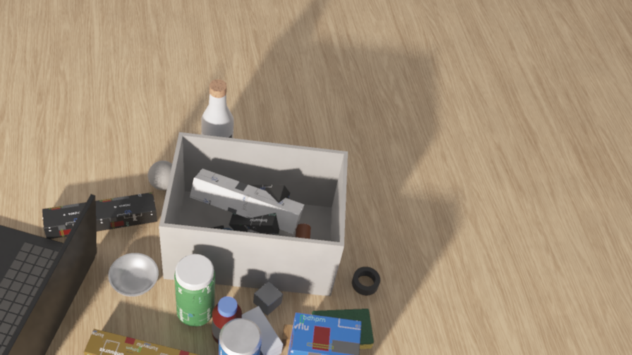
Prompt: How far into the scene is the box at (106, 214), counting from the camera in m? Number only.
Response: 1.40

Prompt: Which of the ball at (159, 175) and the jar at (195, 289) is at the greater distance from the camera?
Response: ball

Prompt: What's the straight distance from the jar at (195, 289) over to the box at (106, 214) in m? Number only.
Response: 0.28

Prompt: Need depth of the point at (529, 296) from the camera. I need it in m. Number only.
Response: 1.45

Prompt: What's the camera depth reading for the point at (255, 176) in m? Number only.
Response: 1.45

